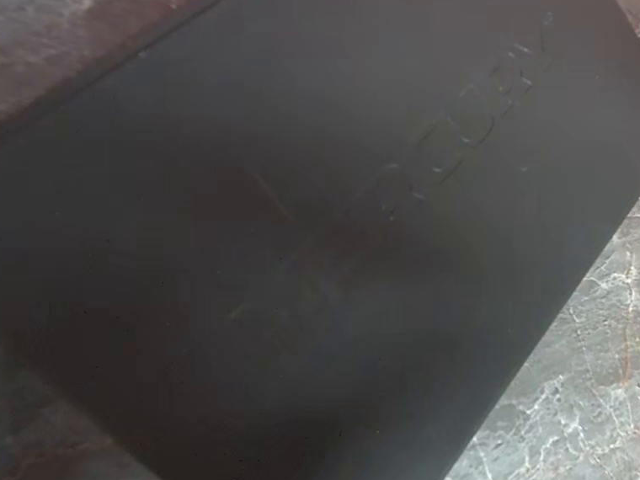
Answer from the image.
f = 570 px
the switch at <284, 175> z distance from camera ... 124 millimeters
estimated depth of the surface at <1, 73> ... 140 millimeters
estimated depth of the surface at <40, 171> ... 114 millimeters
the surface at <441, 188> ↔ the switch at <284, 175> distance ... 35 millimeters
